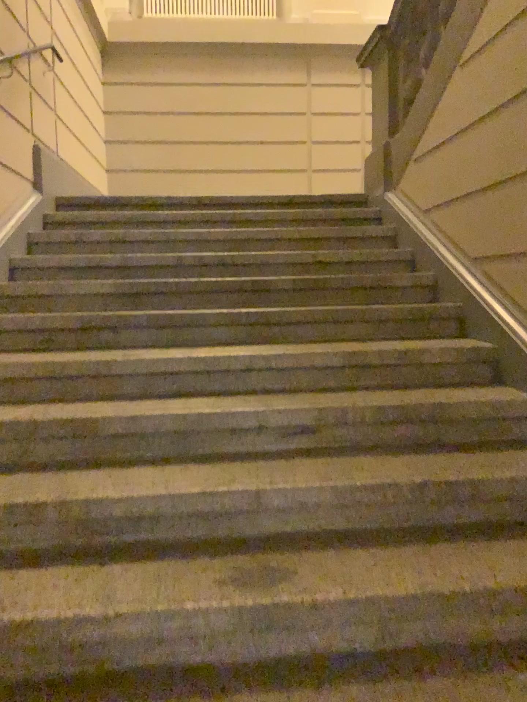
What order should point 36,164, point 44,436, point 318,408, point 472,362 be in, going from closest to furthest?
point 44,436
point 318,408
point 472,362
point 36,164

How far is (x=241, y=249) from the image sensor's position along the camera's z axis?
138 inches

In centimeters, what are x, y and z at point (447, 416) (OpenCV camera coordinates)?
(65, 26, 206)

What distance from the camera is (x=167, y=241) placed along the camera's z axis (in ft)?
11.7

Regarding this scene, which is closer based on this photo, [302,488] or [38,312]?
[302,488]

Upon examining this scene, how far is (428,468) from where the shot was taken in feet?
5.79

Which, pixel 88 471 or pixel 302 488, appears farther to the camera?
pixel 88 471

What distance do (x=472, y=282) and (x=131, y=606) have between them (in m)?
1.93

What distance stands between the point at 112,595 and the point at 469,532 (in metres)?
1.00

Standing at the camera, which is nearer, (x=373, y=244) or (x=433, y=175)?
(x=433, y=175)

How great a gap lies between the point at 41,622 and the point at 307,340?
158cm

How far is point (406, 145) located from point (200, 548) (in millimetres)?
2775

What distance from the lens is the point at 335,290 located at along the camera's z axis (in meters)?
3.05

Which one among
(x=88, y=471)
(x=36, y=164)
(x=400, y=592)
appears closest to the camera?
(x=400, y=592)

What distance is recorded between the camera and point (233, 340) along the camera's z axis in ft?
8.32

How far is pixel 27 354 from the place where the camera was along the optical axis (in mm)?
2352

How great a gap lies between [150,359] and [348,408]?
0.82 meters

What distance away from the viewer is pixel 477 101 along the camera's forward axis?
2.53 meters

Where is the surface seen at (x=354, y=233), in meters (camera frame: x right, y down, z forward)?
(0.59, -0.71, 3.79)

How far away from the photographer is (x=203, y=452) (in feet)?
6.31

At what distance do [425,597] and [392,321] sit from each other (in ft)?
5.08

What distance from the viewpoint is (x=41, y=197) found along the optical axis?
3.79 m

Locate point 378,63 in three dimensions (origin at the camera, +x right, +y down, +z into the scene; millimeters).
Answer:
(787, -1897, 3969)
